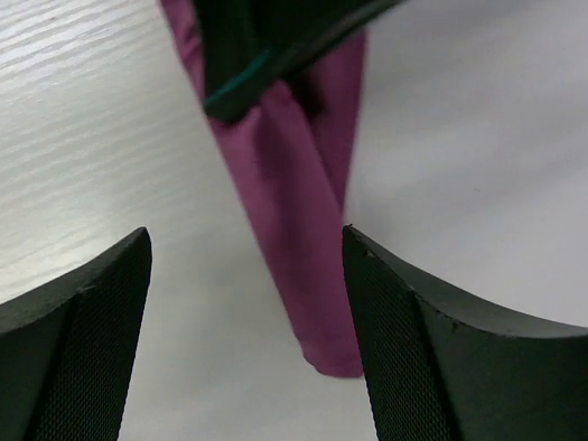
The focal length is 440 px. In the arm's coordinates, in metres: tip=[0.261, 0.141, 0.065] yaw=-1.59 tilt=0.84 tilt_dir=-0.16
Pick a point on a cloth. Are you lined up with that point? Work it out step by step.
Cloth: pixel (288, 153)
Spot straight below the gripper: (228, 222)
Offset right in the picture: about 0.025 m
Offset up in the picture: about 0.030 m
Picture right, in the arm's axes = (cos(yaw), sin(yaw)) = (cos(-1.59), sin(-1.59)) = (-0.019, -1.000)
Picture up, in the arm's axes = (-sin(yaw), cos(yaw)) = (1.000, -0.019)
Move = offset right * picture right + offset up * picture up = 0.025 * (-0.019, -1.000) + 0.030 * (1.000, -0.019) = (0.030, -0.026) m
Goal = tip + move = (0.261, 0.141) + (0.030, -0.026) = (0.291, 0.115) m
Distance to move = sqrt(0.030^2 + (-0.026)^2) = 0.040 m
Lined up (within 0.02 m)? 0.040 >= 0.02, so no
